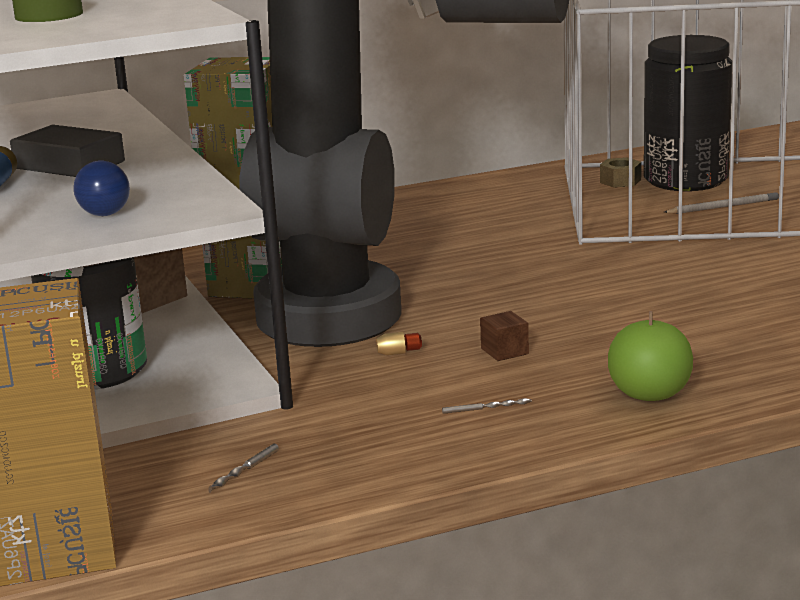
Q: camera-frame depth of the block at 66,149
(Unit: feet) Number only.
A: 3.8
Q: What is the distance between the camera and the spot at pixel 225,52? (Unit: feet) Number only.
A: 5.2
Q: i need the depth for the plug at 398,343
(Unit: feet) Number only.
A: 3.8
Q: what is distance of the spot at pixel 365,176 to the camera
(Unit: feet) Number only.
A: 3.8
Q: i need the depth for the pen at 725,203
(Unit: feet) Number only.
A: 4.8
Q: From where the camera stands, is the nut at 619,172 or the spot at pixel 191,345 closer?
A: spot at pixel 191,345
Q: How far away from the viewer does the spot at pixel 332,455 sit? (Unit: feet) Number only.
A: 3.3
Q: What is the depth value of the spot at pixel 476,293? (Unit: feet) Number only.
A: 4.2
